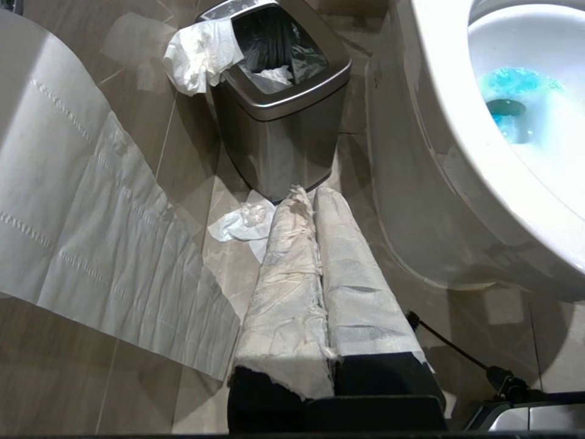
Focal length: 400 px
Question: Estimate the camera's range to the bowl located at (443, 122). Use cm. Roughly is fine.
Answer: 36 centimeters.

Question: Estimate the camera's range to the surface at (296, 18). Use cm. Roughly is fine.
Answer: 57 centimeters.

Question: Estimate the camera's range to the surface at (441, 235). Use cm. Roughly is fine.
Answer: 61 centimeters.

